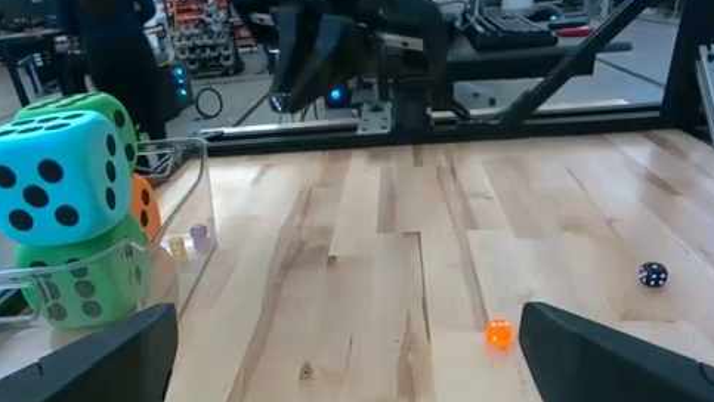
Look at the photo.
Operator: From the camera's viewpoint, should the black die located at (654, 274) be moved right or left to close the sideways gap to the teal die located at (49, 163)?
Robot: left
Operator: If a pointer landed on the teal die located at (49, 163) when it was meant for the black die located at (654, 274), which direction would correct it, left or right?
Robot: right
